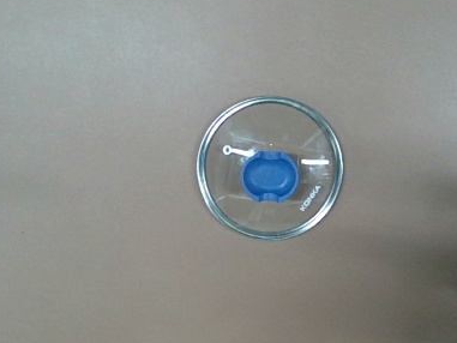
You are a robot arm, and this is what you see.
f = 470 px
the lid est. width: 0.17 m
